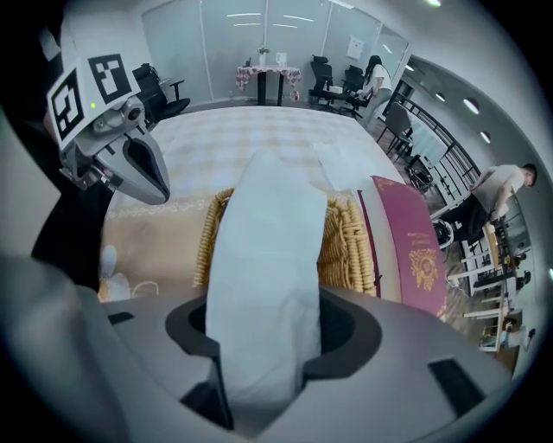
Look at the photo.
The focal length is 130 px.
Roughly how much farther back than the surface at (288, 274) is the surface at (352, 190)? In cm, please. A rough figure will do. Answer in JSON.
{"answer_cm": 16}
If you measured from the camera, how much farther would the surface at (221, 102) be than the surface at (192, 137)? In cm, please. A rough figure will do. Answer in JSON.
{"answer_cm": 159}
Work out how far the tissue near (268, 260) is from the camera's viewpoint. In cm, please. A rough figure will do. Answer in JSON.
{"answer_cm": 8}
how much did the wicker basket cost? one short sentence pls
I can't tell what the basket cost from the photo.
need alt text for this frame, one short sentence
Wrist-camera view of a table with a wicker basket and a dark red booklet, in an office with people in the background.
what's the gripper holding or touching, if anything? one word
Tissue
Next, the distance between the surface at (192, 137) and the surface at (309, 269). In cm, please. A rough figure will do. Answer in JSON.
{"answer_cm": 43}
